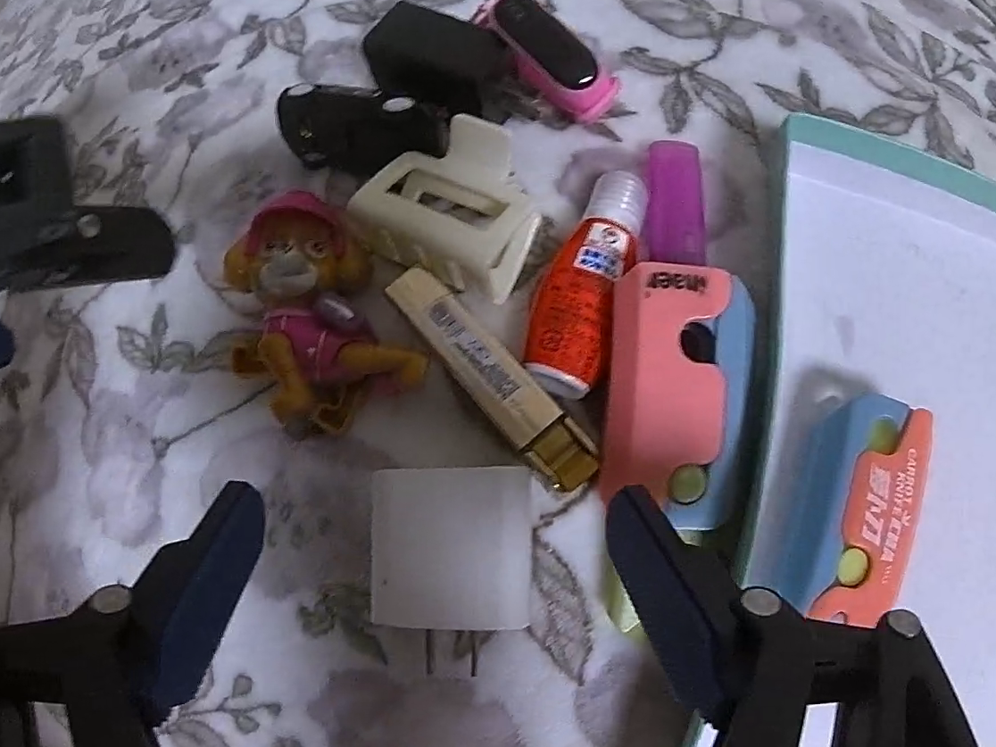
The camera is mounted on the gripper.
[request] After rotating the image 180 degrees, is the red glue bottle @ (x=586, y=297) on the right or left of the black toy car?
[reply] Left.
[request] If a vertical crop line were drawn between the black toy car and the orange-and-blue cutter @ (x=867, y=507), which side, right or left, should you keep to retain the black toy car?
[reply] Left.
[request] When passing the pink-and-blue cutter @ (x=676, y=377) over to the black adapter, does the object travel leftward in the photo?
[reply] Yes.
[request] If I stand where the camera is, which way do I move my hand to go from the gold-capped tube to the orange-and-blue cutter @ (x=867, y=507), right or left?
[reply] Right.
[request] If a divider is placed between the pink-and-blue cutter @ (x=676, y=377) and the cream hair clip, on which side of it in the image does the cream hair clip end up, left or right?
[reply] Left.
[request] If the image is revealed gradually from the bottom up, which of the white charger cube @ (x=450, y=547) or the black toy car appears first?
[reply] The white charger cube.
